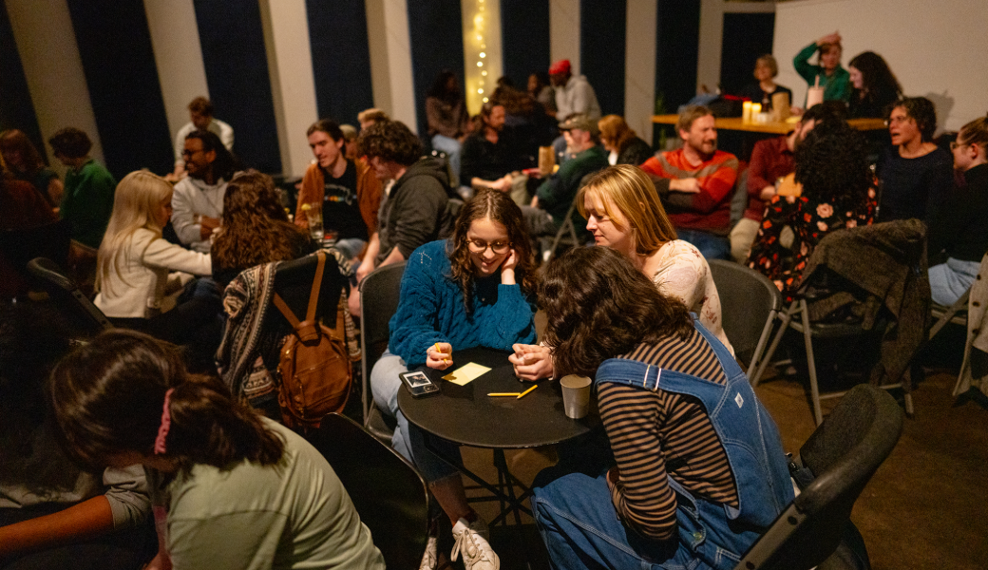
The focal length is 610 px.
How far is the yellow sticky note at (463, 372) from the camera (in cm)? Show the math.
Opposite edges: (442, 377), (491, 368)
Actual size ≈ 15.7 cm
Size in the image = sqrt((491 - 442)^2 + (377 - 368)^2) = 50 px
Depth = focal length * actual size / size in the image = 610 * 15.7 / 50 = 191.5 cm
